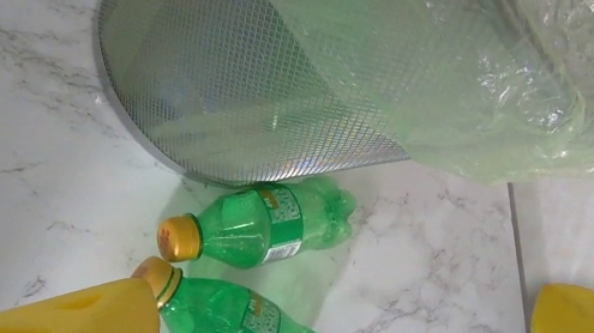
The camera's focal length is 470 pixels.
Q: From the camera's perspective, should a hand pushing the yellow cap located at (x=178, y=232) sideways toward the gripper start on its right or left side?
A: Left
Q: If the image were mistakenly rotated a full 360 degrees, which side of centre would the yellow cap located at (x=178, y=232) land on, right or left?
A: Left
